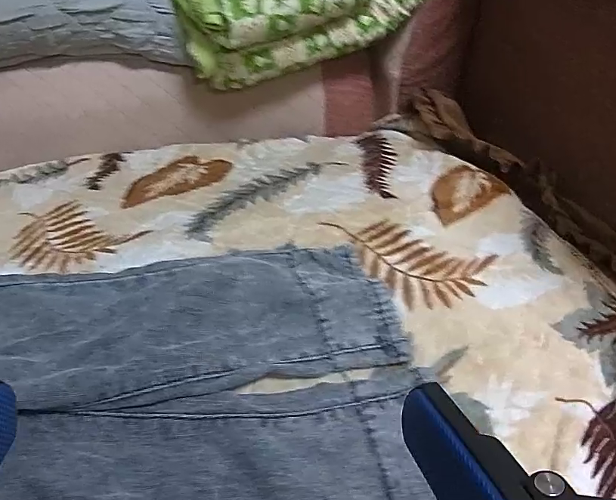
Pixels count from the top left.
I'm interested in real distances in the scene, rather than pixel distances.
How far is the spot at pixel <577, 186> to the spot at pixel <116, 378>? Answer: approximately 57.3 centimetres
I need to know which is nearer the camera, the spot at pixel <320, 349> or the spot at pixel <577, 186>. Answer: the spot at pixel <320, 349>
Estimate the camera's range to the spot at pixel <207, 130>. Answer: approximately 70.0 centimetres
